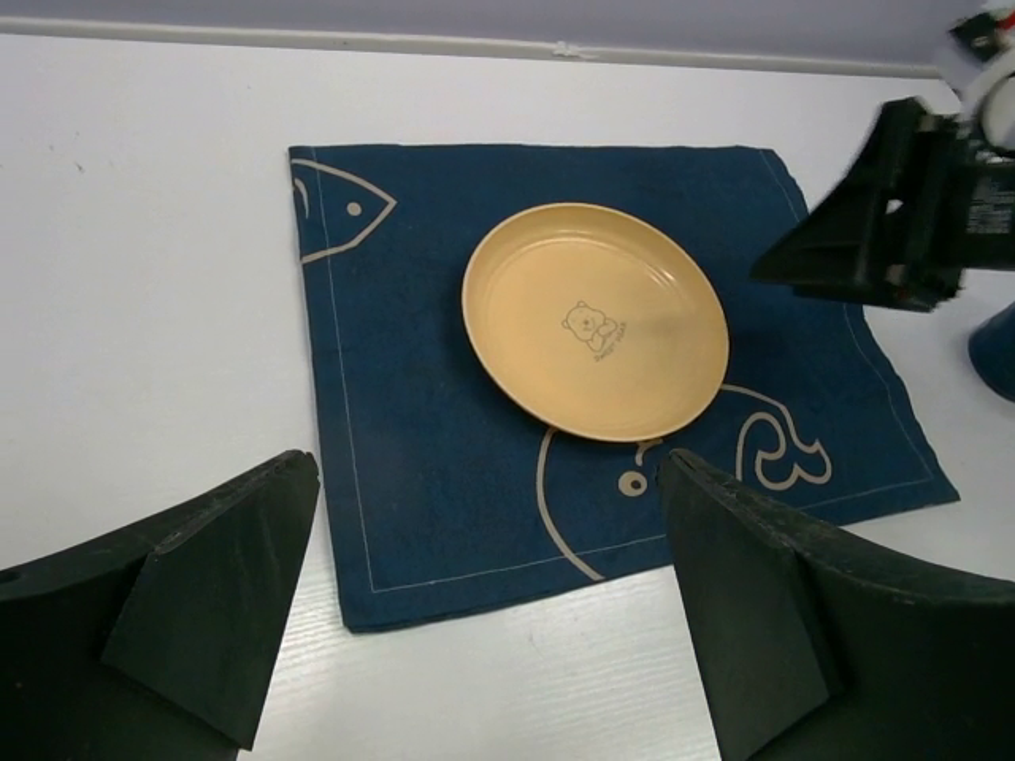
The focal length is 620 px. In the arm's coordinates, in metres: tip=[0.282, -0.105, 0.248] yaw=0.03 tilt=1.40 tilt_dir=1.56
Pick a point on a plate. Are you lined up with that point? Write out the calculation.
Plate: at (597, 324)
Going straight down, the gripper lands at: (417, 616)
Gap right in the image ≈ 0.118 m
Gap up in the image ≈ 0.210 m
Image right, in the arm's axes = (cos(yaw), sin(yaw)) = (cos(0.03), sin(0.03)) = (1.000, 0.030)
Image up, in the arm's axes = (-sin(yaw), cos(yaw)) = (-0.030, 1.000)
Move = gap right × image right + gap up × image up = 0.118 × (1.000, 0.030) + 0.210 × (-0.030, 1.000) = (0.112, 0.214) m
New position = tip + move = (0.282, -0.105) + (0.112, 0.214) = (0.394, 0.109) m
Length of the move = √(0.112² + 0.214²) = 0.242 m
Lined up (within 0.02 m)? 0.242 ≥ 0.02, so no
